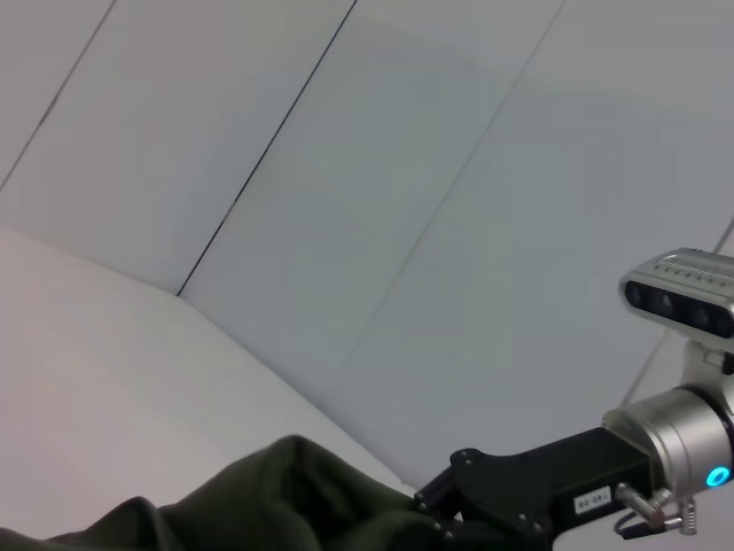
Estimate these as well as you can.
Next, the distance between the surface at (205,279) and the surface at (310,51).
=> 46.6 centimeters
Next, the distance between the surface at (540,243) and the surface at (489,241).
=> 7.9 centimeters
Next, the distance between the surface at (332,410) and the surface at (91,163).
=> 53.0 centimeters
